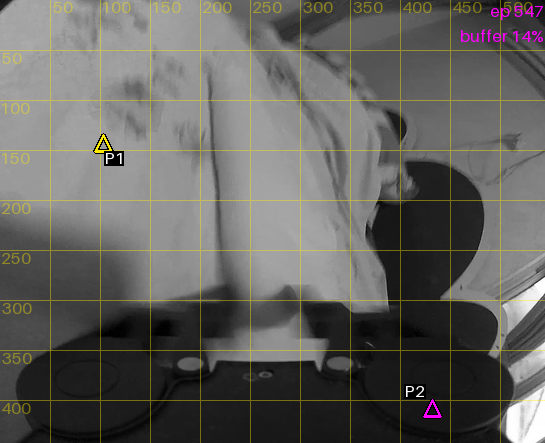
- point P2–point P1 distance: 15.6 centimetres
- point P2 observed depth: 3.7 centimetres
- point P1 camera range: 9.9 centimetres
